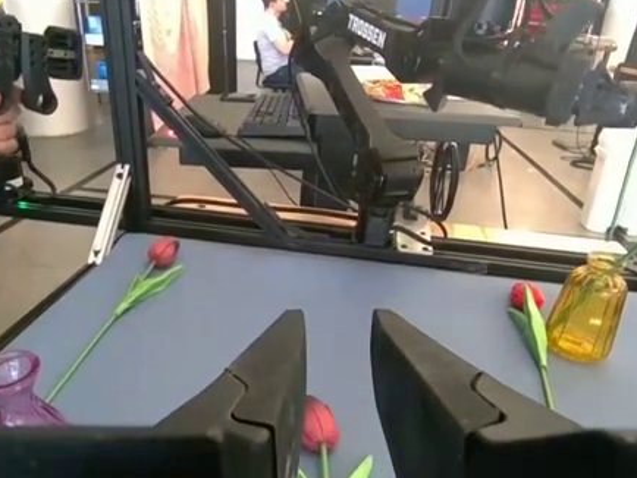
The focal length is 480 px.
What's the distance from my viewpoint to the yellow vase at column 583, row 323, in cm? Around 49.5cm.
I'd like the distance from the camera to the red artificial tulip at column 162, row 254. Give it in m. The camera is 0.629m from the red artificial tulip at column 162, row 254.
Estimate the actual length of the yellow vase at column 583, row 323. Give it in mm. 118mm end to end.
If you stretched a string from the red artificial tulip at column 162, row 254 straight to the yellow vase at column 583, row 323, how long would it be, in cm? Around 50.2cm, point to point.
